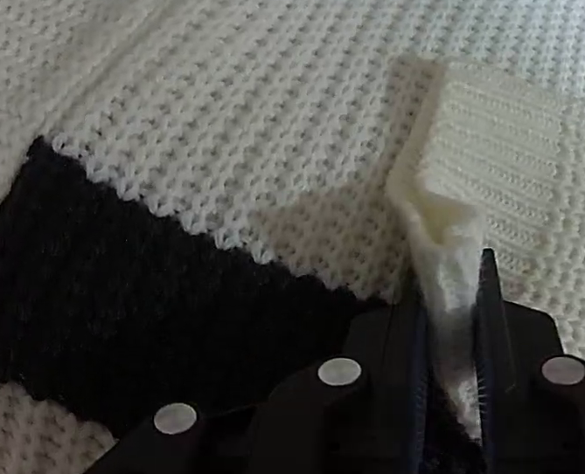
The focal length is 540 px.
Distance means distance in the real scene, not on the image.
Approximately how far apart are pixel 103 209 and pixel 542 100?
4.43 inches

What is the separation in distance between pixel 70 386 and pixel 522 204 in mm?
109

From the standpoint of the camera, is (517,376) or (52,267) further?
(52,267)

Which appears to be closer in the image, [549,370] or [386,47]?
[549,370]

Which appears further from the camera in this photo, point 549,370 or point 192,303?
point 192,303

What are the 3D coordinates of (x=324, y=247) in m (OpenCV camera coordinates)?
(0.007, 0.002, 0.115)

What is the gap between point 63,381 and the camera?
10.0 centimetres

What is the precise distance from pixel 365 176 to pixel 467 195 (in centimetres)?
2.4

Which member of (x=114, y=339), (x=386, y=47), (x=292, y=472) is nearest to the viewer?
(x=292, y=472)

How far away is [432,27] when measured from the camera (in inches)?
5.20

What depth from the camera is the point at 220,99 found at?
11.8cm

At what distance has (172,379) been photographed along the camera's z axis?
10.4 cm

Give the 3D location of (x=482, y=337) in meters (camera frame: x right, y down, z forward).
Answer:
(0.031, 0.018, 0.088)

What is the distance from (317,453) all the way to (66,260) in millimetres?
66

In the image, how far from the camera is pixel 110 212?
10.9 cm

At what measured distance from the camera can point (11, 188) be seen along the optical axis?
0.11 m

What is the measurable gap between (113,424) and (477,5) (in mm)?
141

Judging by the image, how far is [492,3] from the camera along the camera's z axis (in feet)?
0.45

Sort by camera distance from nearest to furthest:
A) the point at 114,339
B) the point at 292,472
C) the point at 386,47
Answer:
the point at 292,472, the point at 114,339, the point at 386,47

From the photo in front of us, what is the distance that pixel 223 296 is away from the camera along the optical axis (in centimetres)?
11.0

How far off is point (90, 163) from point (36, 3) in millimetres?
48

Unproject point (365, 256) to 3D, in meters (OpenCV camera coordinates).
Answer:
(0.015, 0.004, 0.115)

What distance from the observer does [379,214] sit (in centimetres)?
11.7
